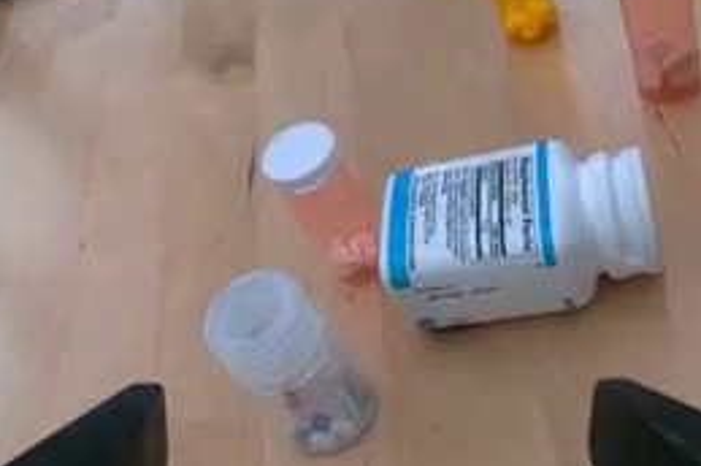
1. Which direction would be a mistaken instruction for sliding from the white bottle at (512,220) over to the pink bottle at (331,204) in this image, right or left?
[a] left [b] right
[b]
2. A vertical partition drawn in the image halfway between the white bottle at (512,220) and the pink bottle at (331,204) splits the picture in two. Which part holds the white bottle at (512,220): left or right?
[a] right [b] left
[a]
